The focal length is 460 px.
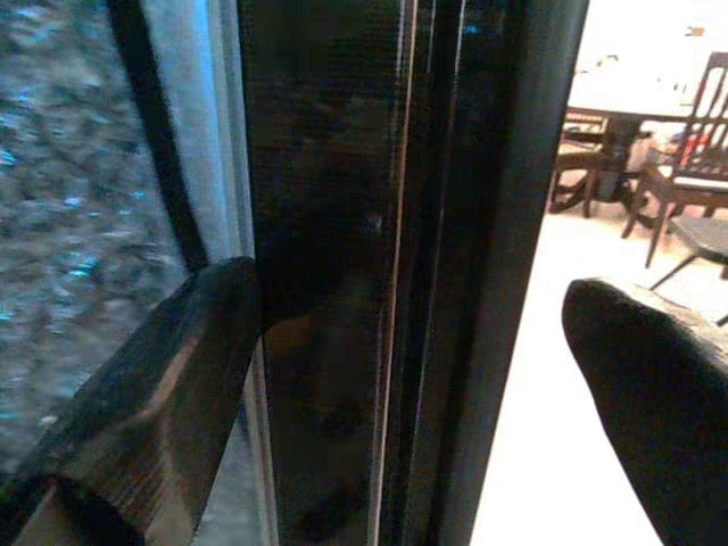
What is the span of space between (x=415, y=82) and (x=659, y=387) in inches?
2.49

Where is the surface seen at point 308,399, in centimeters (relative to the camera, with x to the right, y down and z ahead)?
(-1.2, 3.1, 10.5)

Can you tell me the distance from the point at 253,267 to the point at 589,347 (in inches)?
2.74

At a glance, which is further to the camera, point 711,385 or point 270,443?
point 270,443

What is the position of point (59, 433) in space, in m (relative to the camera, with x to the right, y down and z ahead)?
(-0.036, 0.020, 0.055)

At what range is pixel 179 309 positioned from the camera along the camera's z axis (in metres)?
0.07

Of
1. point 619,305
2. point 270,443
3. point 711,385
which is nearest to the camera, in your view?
point 711,385

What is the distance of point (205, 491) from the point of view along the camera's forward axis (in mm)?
68

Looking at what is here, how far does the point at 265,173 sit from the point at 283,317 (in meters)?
0.03

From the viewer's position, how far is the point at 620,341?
3.22 inches

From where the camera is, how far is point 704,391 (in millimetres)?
63

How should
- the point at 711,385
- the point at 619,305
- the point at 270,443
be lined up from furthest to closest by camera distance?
the point at 270,443 → the point at 619,305 → the point at 711,385

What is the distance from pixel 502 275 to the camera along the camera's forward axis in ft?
0.32

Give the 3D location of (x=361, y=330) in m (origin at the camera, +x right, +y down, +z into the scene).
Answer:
(0.000, 0.014, 0.096)

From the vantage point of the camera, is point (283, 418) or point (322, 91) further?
point (283, 418)

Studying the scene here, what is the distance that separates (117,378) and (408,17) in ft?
0.23

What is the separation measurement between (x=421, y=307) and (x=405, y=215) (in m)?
0.02

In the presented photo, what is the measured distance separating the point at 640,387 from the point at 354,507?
8.1 centimetres

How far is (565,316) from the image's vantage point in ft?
0.33

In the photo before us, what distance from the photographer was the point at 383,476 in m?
0.12

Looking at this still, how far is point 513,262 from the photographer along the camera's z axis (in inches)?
3.84

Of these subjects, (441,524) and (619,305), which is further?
(441,524)

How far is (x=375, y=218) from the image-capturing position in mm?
84
